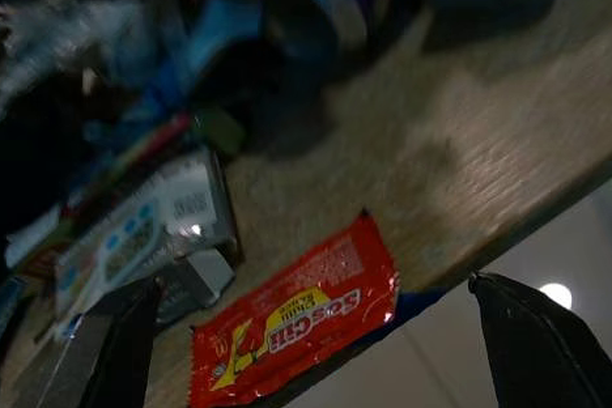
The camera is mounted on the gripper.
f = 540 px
What is the depth value of the red sauce packet?
Answer:
164 millimeters.
Longest side of the red sauce packet — how long?
Answer:
About 77 millimeters.
